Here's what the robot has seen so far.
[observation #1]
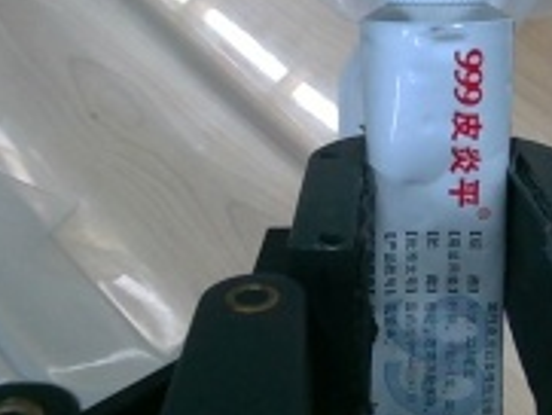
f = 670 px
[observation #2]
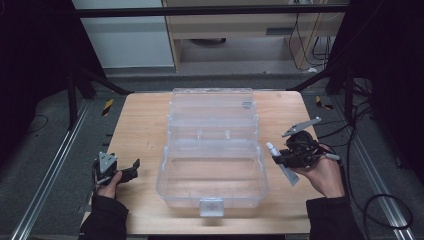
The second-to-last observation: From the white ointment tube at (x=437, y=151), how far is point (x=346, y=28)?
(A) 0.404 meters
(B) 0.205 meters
B
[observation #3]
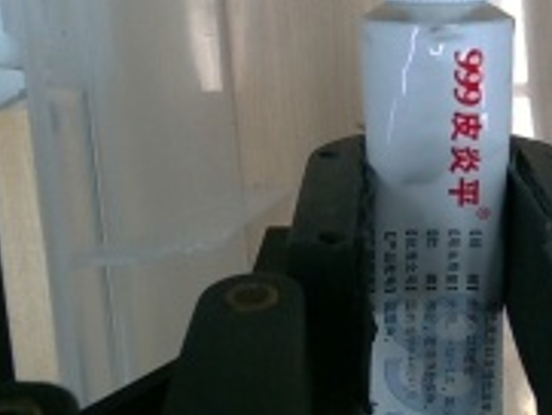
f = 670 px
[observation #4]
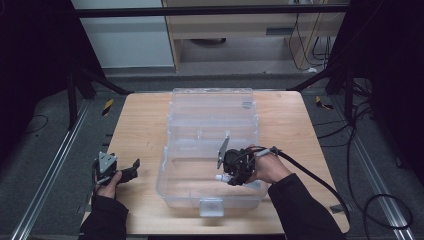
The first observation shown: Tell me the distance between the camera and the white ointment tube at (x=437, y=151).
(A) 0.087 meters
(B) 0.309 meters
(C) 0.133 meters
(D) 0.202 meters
A
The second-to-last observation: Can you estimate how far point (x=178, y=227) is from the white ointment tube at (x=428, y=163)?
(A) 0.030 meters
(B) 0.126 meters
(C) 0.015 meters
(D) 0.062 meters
B
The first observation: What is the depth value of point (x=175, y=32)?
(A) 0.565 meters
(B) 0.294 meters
B
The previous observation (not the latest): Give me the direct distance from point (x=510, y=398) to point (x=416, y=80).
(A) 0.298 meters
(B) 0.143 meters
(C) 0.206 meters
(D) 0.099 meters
B
